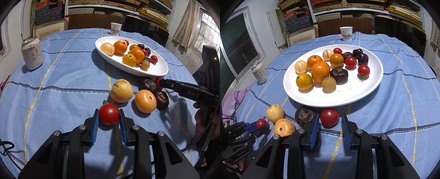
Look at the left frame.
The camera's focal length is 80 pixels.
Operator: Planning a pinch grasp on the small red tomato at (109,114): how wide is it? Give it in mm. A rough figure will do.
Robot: 29 millimeters
